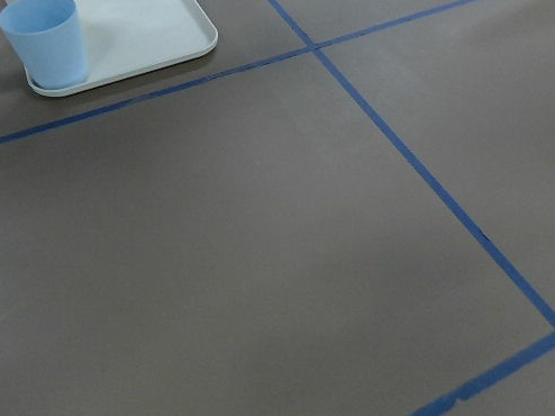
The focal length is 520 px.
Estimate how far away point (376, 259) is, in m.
0.434
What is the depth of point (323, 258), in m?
0.435
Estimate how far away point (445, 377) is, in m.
0.368
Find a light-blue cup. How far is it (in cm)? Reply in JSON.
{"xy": [39, 24], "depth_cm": 57.2}
